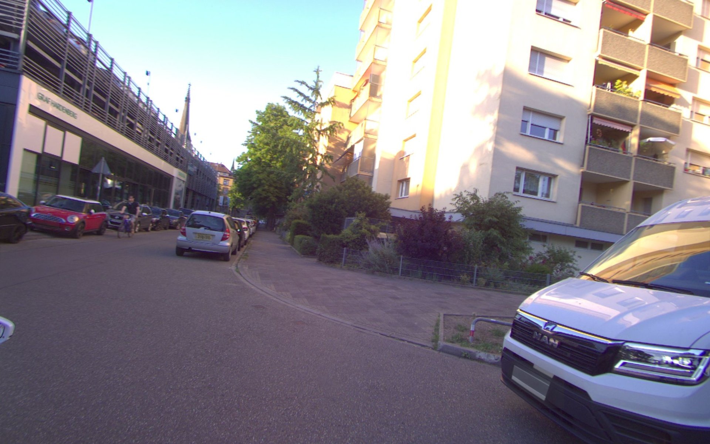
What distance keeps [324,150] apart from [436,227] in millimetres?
23933

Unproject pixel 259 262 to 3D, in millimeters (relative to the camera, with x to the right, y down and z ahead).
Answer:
(-3533, 1061, 13210)

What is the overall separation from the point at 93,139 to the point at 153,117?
1321 cm

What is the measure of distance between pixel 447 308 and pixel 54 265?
341 inches

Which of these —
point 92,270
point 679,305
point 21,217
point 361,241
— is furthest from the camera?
point 361,241

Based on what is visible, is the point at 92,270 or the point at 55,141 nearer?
the point at 92,270

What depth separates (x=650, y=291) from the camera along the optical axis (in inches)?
116

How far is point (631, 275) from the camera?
3.68m

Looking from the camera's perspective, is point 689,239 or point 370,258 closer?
point 689,239

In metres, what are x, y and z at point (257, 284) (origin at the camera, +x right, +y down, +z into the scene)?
(-2.54, 1.29, 9.38)

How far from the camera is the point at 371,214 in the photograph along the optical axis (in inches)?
737

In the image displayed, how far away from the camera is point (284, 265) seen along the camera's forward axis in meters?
13.3

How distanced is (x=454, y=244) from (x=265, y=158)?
1540 inches

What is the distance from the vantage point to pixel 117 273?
7.90 metres

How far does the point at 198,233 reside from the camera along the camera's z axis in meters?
12.1

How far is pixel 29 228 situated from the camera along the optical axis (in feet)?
36.0

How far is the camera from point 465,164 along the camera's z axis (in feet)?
62.8

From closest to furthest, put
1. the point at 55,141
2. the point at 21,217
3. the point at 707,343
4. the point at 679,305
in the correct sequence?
the point at 707,343, the point at 679,305, the point at 21,217, the point at 55,141

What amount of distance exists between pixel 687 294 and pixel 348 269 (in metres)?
11.5

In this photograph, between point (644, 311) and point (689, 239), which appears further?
point (689, 239)

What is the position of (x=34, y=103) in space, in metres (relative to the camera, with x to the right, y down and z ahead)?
(-13.81, -5.32, 15.67)

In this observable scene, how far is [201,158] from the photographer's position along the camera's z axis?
5577 centimetres

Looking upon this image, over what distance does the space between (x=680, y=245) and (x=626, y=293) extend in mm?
2014
